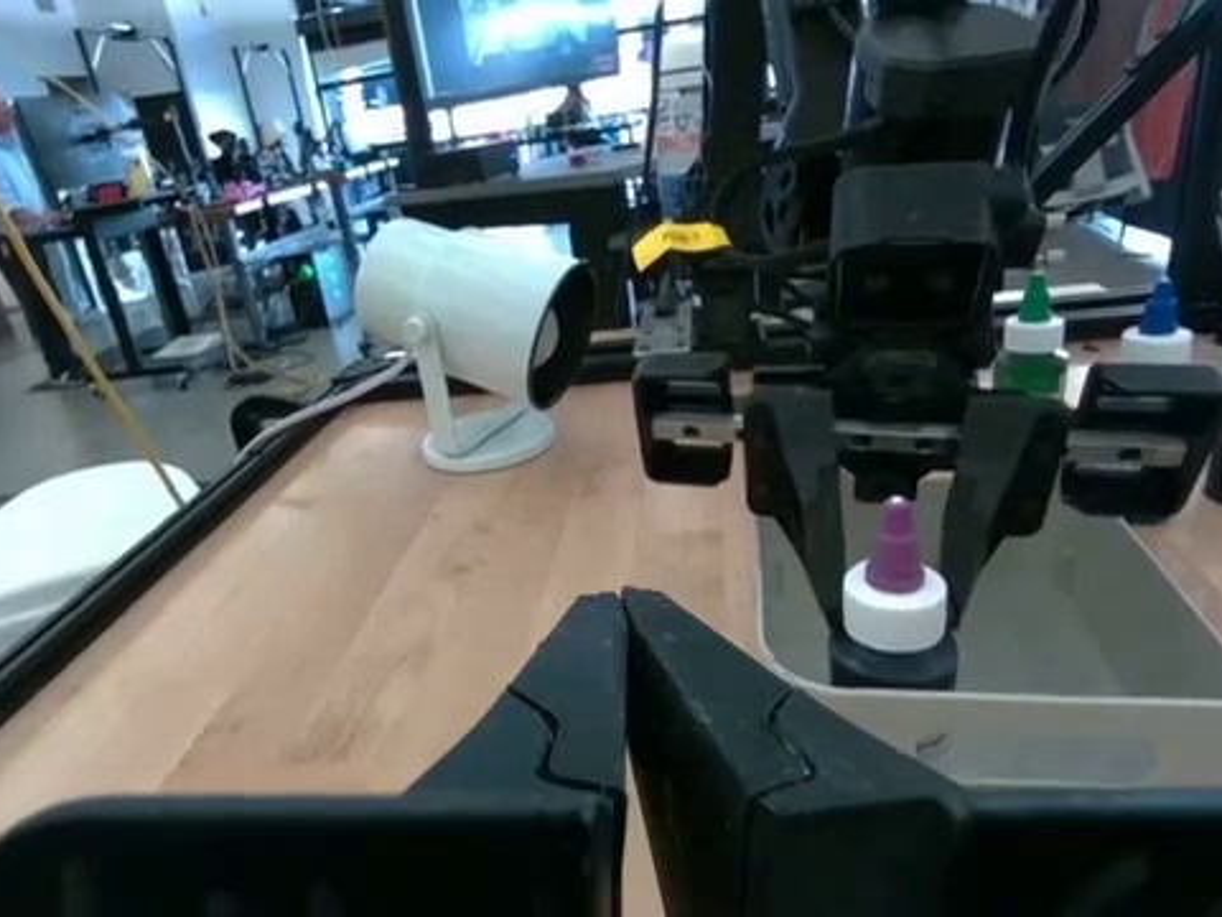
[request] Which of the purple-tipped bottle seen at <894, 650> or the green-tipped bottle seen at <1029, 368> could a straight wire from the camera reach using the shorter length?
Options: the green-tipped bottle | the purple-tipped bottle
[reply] the purple-tipped bottle
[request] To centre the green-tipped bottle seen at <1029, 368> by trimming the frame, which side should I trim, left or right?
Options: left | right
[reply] left
